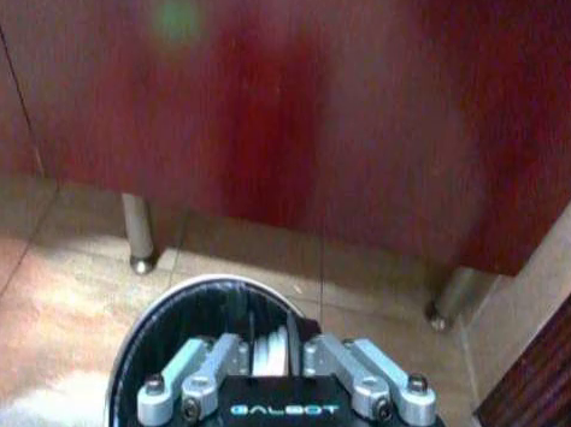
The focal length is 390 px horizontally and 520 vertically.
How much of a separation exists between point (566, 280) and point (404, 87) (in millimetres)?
299

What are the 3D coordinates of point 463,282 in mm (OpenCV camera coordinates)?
(315, 92, 728)

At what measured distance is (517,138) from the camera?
50.0 cm

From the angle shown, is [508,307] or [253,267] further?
[253,267]

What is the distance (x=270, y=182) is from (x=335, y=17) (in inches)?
7.91

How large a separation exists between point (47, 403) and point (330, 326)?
51.1 cm

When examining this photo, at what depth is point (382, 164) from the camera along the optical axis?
538mm

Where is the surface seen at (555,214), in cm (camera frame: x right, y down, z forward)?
(36.3, 0.1, 56.0)

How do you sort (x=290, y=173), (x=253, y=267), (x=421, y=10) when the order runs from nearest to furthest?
(x=421, y=10) → (x=290, y=173) → (x=253, y=267)

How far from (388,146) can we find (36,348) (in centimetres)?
64.1

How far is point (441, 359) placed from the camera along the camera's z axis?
770mm

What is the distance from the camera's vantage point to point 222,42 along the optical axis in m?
0.457

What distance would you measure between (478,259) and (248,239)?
42.9cm

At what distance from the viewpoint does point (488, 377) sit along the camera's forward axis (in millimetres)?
709

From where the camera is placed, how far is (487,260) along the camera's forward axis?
62.0cm

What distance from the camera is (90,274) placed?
2.455 feet

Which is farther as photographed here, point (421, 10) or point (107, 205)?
point (107, 205)

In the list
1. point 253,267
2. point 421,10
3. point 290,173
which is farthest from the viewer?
point 253,267

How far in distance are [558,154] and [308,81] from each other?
31.4 centimetres

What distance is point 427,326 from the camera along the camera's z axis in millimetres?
799

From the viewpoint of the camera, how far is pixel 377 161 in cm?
53.7

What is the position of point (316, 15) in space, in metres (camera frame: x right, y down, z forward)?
(0.033, -0.165, 0.434)

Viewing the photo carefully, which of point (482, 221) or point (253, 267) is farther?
point (253, 267)
